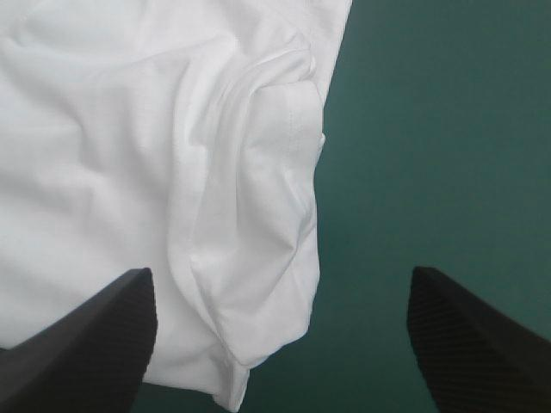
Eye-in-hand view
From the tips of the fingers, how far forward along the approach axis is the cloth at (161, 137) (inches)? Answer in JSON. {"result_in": 6.2}
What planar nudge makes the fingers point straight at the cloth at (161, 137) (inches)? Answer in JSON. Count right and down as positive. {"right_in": -2.9, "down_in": -0.3}
